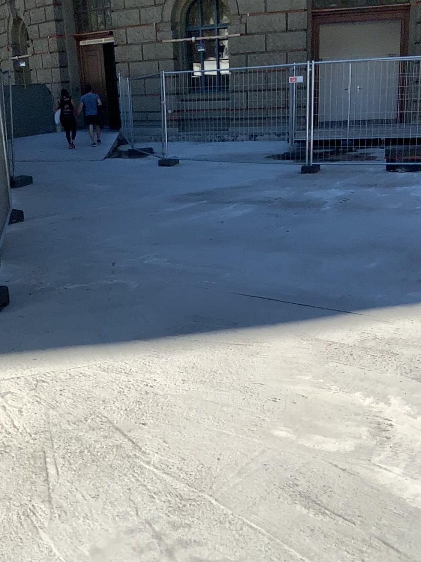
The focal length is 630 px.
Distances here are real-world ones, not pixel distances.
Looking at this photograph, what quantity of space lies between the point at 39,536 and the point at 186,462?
65cm

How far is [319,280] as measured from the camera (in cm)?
475

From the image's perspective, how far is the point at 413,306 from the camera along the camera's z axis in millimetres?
4203

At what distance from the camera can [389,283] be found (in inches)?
183

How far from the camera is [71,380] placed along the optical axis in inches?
128

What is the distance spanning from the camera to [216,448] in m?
2.63

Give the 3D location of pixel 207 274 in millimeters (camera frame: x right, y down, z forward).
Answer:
(-26, -54, 4958)

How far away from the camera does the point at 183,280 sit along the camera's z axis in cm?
485

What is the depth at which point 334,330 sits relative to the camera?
386 centimetres

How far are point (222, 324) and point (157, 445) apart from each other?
143 centimetres

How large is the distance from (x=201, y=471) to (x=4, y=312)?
91.9 inches

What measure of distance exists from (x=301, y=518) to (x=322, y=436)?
553mm

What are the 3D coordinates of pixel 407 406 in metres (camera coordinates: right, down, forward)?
(0.90, 0.58, 2.91)

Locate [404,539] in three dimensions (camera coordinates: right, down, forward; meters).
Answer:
(0.63, 0.84, 2.08)

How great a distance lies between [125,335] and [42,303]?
931 mm

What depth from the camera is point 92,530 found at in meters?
2.14

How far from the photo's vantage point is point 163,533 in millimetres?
2122
